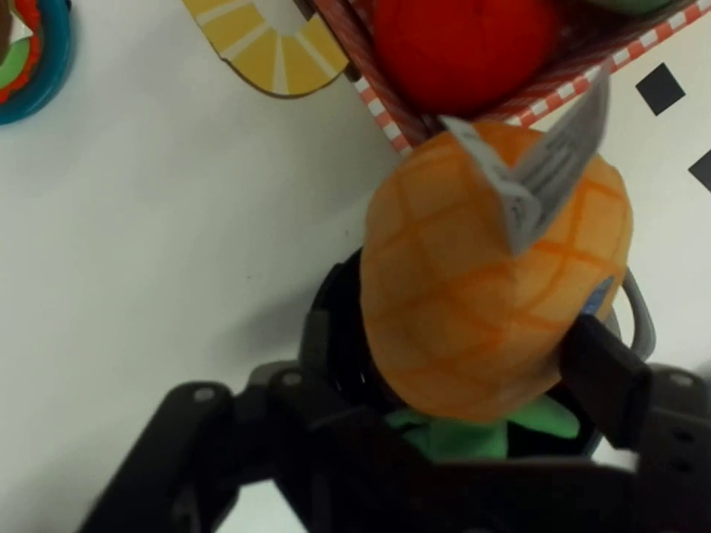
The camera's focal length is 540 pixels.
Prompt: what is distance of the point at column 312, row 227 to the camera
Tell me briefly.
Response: Its depth is about 29.7 centimeters.

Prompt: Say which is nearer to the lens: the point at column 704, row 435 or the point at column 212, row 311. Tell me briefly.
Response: The closer one is the point at column 704, row 435.

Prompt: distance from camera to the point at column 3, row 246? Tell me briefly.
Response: Roughly 31.4 centimeters from the viewpoint.

